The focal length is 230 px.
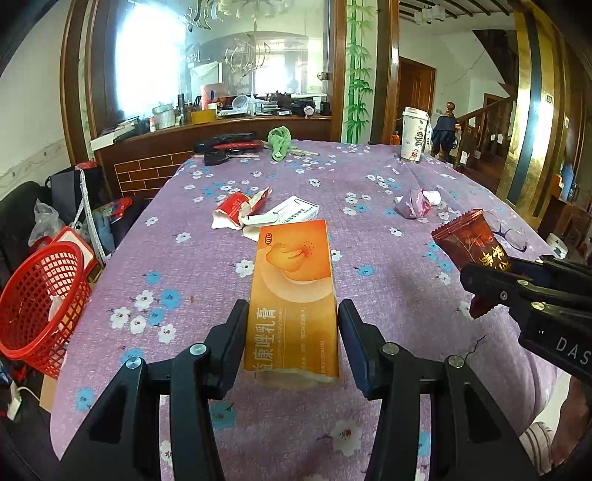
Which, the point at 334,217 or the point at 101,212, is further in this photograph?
the point at 101,212

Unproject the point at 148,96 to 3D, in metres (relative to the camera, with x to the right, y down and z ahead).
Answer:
(-0.774, -0.793, 0.817)

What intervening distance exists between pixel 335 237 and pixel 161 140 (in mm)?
922

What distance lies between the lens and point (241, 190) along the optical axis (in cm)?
41.1

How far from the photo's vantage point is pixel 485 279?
3.87 inches

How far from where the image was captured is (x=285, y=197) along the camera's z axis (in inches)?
15.06

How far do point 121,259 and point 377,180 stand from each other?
51.3 cm

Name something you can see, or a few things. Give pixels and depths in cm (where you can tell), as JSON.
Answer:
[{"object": "table", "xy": [185, 266], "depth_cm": 24.4}, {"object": "red basket", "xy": [41, 303]}, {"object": "orange box", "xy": [292, 296], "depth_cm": 12.1}]

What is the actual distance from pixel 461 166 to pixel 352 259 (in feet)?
11.213

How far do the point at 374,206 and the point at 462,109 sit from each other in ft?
15.507

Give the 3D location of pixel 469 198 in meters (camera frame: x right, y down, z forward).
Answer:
(0.435, -0.120, 0.434)

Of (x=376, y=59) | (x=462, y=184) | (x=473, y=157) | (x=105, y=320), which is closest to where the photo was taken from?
(x=105, y=320)

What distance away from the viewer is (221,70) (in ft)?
2.610

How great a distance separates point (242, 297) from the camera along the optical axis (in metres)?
0.215

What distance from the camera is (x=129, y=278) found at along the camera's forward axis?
0.718 ft

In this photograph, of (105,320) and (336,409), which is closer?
(336,409)

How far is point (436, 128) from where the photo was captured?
2266mm

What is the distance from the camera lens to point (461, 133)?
2237 millimetres
